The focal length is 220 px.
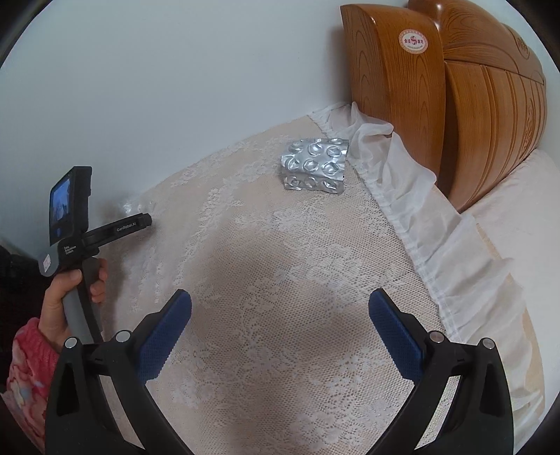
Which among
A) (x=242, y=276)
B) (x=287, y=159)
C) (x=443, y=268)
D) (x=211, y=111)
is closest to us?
(x=443, y=268)

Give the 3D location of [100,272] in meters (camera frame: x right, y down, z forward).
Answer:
(-0.210, 0.049, 0.185)

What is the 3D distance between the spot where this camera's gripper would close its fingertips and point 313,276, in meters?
0.069

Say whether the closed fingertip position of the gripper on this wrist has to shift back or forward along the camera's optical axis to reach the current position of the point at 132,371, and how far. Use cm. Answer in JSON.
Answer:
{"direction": "back", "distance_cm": 8.3}

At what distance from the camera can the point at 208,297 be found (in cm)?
20.7

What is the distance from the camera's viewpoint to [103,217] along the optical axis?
33.3 centimetres

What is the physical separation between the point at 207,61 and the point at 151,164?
18.9cm

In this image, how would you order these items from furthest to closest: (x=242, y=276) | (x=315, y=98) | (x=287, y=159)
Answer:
(x=315, y=98), (x=287, y=159), (x=242, y=276)

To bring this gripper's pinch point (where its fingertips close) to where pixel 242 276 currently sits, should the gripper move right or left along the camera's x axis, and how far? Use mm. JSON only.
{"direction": "left", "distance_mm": 38}

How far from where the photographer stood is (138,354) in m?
0.056

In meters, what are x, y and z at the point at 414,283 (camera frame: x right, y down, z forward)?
(0.119, 0.047, 0.159)

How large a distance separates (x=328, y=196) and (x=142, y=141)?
0.288 meters

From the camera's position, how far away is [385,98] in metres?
0.216

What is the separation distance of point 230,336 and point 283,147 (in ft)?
0.828

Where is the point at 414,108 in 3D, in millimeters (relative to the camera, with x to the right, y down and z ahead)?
(191, -173, 223)

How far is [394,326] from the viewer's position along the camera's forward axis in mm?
79

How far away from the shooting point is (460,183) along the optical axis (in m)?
0.308

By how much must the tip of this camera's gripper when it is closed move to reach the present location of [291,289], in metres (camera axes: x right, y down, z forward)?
(0.010, 0.017, 0.061)

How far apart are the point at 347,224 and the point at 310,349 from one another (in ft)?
0.406

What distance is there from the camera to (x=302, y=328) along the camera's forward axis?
0.169 m

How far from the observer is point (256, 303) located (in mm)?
192

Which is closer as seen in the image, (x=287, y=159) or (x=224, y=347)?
(x=224, y=347)

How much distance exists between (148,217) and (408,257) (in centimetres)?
29.7

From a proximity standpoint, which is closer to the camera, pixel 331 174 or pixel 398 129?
pixel 331 174

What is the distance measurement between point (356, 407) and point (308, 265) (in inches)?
5.41

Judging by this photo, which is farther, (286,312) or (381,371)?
(286,312)

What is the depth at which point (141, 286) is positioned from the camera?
0.234 m
